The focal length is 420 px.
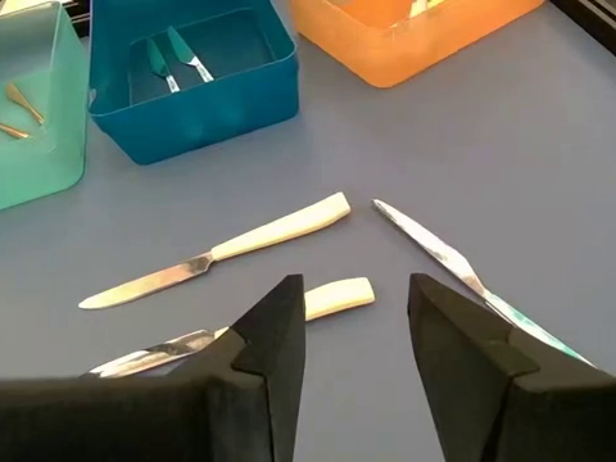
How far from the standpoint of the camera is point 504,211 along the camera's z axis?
30.8 cm

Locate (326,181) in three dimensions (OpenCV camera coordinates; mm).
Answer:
(16, -41, 351)

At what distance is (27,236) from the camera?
368 mm

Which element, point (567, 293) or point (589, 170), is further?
point (589, 170)

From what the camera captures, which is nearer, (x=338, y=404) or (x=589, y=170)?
(x=338, y=404)

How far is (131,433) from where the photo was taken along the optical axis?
0.037 meters

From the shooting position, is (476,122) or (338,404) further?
(476,122)

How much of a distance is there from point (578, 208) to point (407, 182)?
0.124m

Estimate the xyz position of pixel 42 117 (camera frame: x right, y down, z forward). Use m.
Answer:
(-0.293, -0.126, 0.464)

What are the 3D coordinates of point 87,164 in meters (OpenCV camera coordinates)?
(-0.216, -0.065, 0.412)

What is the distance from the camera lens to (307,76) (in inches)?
17.34

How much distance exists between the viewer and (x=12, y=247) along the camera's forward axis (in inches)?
14.32

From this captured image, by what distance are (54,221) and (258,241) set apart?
0.198 metres

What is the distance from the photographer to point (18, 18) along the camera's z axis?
0.493 m

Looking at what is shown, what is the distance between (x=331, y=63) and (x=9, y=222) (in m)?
0.349

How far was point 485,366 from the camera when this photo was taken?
0.214 ft

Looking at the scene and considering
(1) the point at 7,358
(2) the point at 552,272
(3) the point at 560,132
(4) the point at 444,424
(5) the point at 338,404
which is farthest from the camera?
(3) the point at 560,132

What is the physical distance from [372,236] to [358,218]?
0.020 m

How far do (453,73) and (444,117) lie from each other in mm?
65

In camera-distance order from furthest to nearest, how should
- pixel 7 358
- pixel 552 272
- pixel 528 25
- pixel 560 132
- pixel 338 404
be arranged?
pixel 528 25 > pixel 560 132 > pixel 7 358 > pixel 552 272 > pixel 338 404

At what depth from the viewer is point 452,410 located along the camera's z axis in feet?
0.258

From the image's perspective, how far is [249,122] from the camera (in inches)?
15.38

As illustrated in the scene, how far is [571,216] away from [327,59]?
288mm
